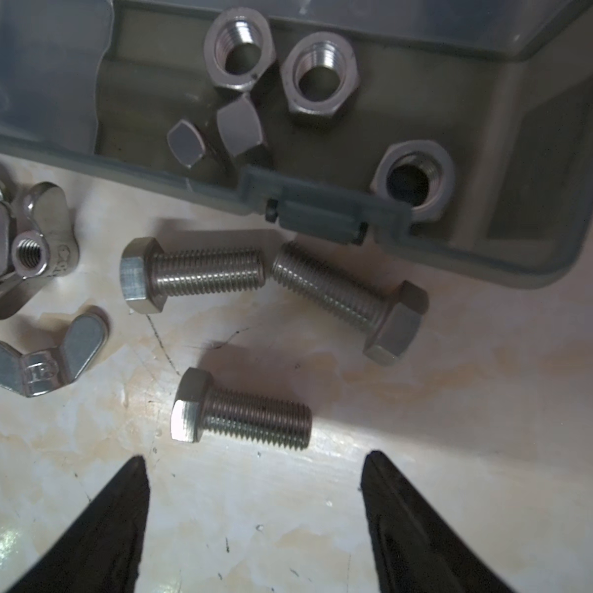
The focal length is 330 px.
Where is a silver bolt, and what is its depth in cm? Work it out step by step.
Position in the image: (253, 416)
Edges: (174, 402), (311, 425)
Apparent size = √((311 − 174)² + (425 − 402)²) = 139 px
True size ≈ 5.0 cm
Distance = focal length × true size ÷ apparent size = 330 × 5.0 ÷ 139 = 11.9 cm
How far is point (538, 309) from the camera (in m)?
0.113
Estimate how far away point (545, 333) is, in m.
0.114
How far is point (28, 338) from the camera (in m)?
0.154
